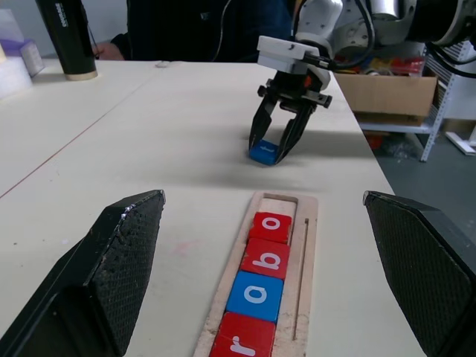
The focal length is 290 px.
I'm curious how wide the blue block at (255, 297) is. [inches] 1.2 inches
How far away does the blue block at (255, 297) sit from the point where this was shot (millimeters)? 188 millimeters
